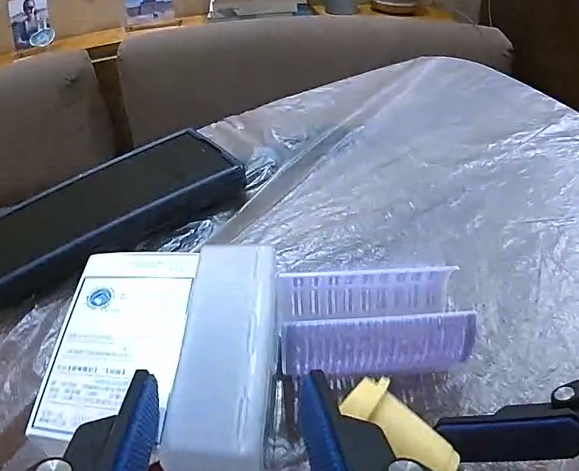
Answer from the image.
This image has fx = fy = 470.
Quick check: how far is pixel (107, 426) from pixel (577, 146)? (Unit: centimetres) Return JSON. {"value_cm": 36.2}
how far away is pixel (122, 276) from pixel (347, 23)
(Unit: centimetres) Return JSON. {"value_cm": 97.6}
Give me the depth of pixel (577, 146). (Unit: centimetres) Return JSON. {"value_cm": 30.9}
